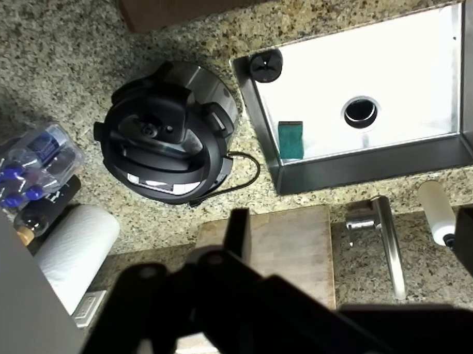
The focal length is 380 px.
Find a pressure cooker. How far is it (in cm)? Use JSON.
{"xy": [157, 144], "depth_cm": 68.7}
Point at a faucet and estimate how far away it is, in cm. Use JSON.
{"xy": [390, 247], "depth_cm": 70.1}
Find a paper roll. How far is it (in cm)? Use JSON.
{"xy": [78, 253], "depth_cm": 96.1}
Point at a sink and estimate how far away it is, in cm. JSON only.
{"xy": [375, 160], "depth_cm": 106.4}
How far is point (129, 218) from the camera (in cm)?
111.0
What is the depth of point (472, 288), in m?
0.83
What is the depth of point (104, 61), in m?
0.84
